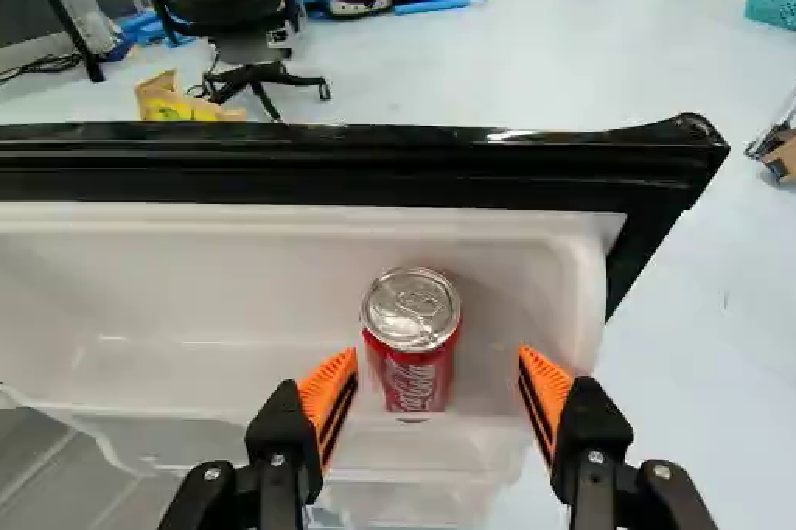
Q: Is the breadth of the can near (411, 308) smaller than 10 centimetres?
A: Yes.
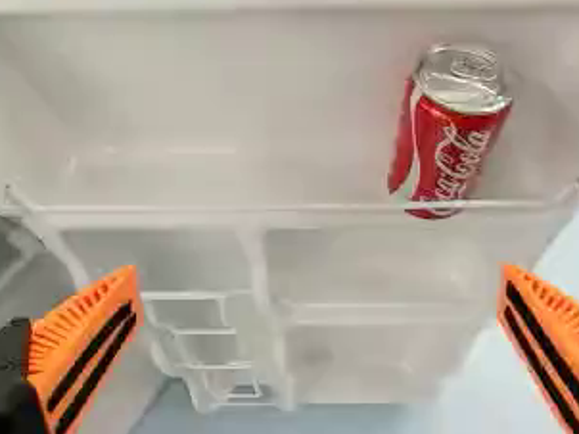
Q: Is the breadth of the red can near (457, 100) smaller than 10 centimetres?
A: Yes.
